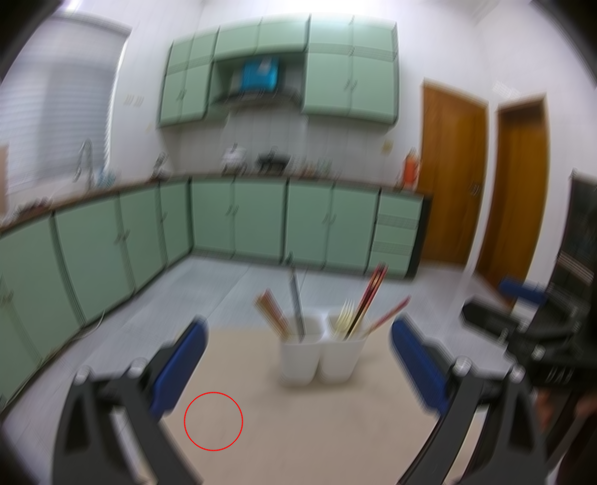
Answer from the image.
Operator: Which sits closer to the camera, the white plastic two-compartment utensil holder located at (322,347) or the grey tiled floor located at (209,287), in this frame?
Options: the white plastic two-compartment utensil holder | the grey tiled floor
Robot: the white plastic two-compartment utensil holder
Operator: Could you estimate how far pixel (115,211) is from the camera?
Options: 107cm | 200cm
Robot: 107cm
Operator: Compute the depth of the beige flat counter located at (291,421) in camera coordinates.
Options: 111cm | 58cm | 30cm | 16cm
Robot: 30cm
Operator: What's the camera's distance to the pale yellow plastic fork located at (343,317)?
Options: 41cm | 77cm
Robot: 41cm
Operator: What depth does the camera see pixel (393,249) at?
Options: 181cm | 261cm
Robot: 181cm
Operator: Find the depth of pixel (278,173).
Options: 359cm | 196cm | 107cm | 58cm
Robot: 196cm
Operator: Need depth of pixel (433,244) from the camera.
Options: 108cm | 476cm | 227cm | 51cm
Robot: 227cm
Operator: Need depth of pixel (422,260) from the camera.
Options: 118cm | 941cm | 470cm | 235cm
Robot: 235cm
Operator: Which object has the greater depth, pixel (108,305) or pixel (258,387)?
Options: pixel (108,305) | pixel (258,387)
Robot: pixel (108,305)
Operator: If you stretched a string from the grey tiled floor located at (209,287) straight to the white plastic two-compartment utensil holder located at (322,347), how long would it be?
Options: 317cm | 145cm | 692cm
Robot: 145cm
